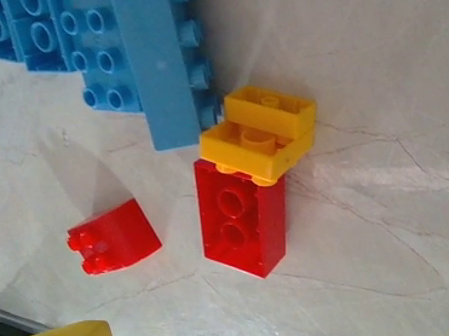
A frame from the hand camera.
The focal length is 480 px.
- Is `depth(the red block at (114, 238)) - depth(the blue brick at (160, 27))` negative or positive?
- positive
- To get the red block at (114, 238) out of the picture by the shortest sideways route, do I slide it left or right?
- left
